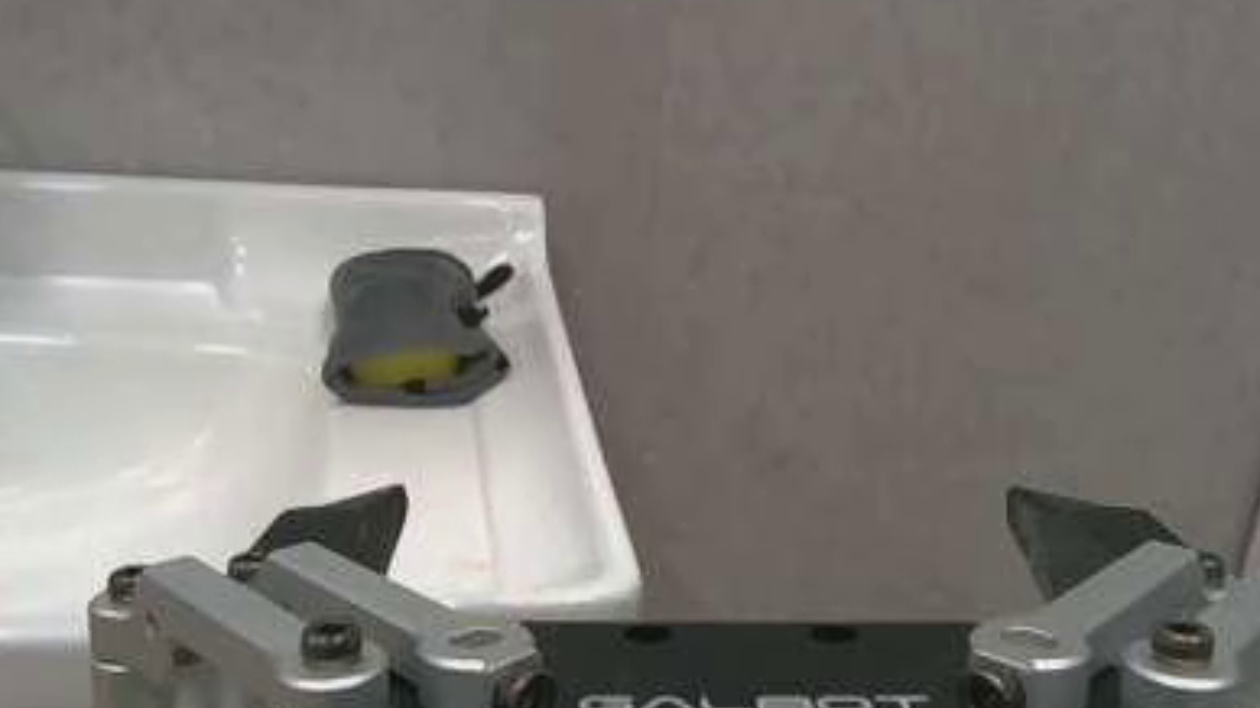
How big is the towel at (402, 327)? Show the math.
True span ≈ 9.6 cm
Edge pixels: (330, 325), (486, 330)
Span in pixels = √((486 - 330)² + (330 - 325)²) = 156 px
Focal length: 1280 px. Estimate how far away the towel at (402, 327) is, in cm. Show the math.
Distance = focal length · true span / span in pixels = 1280 · 9.6 / 156 = 78.8 cm
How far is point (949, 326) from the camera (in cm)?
105.1
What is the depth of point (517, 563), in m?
0.57
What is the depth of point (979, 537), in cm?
112.5
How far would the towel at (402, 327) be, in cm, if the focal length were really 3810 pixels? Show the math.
Distance = focal length · true span / span in pixels = 3810 · 9.6 / 156 = 234.5 cm
